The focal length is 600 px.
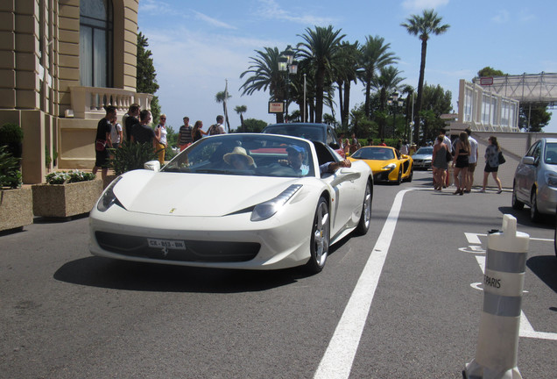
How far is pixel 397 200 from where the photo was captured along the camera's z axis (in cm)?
1342

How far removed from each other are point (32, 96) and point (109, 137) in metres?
3.16

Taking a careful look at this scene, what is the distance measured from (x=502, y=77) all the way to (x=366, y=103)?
18.2 metres

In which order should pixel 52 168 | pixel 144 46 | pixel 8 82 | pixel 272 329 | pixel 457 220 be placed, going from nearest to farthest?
pixel 272 329 → pixel 457 220 → pixel 8 82 → pixel 52 168 → pixel 144 46

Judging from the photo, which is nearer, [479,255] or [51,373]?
[51,373]

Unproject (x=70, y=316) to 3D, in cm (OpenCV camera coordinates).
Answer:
(-143, 87, 417)

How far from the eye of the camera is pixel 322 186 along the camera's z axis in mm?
5754

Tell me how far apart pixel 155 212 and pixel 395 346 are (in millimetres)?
2341

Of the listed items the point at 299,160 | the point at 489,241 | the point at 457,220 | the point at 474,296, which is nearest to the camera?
the point at 489,241

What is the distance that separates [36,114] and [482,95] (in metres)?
19.5

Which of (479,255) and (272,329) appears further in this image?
(479,255)

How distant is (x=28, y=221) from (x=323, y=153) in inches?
158

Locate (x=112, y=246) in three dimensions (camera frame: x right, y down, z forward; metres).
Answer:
(-1.42, 0.48, 5.19)

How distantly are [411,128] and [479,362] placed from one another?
62952 mm

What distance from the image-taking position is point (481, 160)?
67.3ft

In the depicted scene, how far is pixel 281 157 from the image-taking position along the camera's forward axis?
6246 mm

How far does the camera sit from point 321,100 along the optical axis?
45969 mm

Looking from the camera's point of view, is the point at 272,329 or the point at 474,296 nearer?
the point at 272,329

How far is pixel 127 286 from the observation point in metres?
5.00

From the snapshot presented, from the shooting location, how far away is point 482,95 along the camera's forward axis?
26328 millimetres

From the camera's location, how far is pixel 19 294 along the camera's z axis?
475 centimetres

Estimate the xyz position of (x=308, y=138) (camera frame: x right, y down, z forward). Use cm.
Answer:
(72, -122, 1441)

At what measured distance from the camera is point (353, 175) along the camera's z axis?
6926mm
